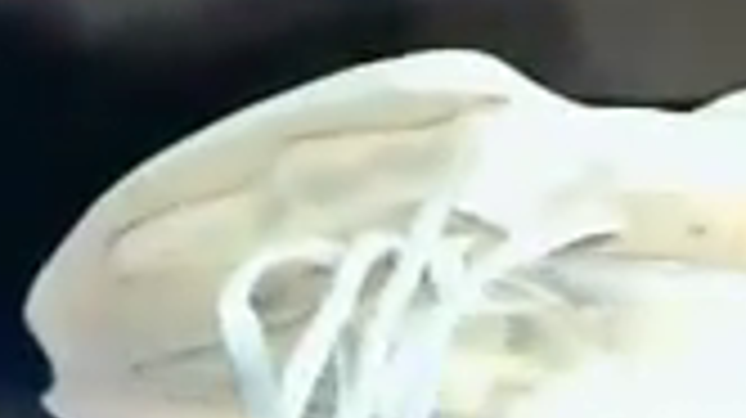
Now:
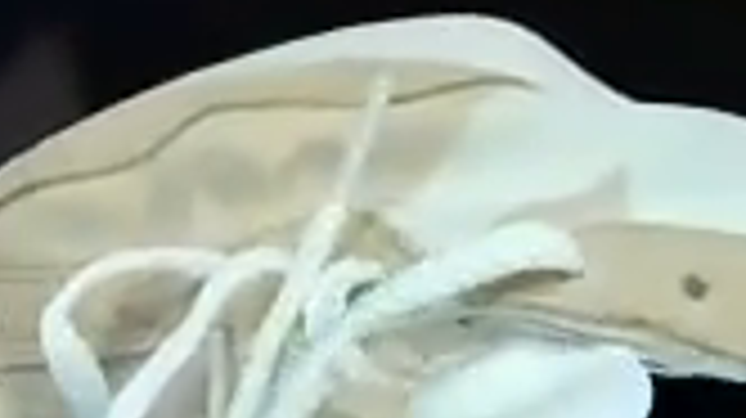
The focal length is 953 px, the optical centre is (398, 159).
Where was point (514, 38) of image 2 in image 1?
[488, 65]
